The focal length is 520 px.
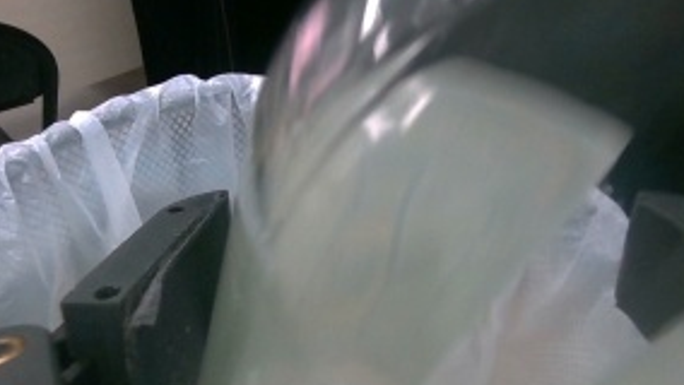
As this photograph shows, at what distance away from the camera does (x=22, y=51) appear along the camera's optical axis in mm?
762

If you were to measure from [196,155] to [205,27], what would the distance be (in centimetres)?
130.4

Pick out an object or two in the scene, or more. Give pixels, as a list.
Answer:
- bottle (413, 246)

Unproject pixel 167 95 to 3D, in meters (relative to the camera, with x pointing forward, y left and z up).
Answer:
(0.235, 0.076, 0.043)

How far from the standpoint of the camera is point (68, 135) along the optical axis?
20.4cm

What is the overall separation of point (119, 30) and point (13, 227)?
1709 millimetres

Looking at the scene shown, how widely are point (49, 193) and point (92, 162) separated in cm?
2.1

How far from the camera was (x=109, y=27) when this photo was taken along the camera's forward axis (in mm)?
1668

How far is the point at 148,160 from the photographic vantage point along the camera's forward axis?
0.779 ft

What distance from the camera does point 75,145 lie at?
0.21 meters

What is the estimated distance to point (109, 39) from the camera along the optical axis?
1686 mm

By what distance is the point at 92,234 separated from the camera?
21.5cm

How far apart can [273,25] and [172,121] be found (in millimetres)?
1301

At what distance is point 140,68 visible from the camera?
6.058 feet

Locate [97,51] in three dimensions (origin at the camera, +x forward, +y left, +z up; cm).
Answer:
(166.8, 75.7, 44.0)
